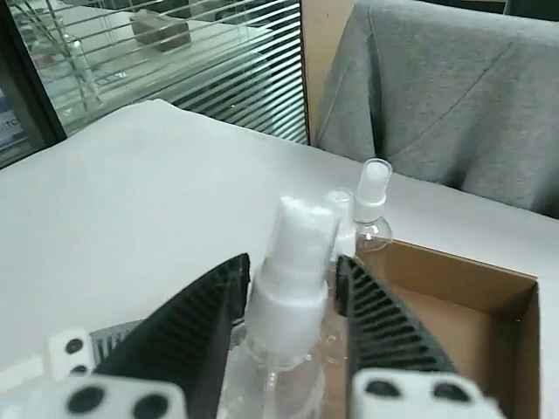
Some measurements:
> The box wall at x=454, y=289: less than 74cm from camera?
yes
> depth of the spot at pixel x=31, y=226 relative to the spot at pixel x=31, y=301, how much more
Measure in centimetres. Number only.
9.7
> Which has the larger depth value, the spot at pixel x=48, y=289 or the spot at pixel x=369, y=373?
spot at pixel x=48, y=289
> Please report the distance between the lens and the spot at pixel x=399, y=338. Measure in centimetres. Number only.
9.2
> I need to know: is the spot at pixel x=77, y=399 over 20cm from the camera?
no
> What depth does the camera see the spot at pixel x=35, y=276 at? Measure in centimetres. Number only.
42.7
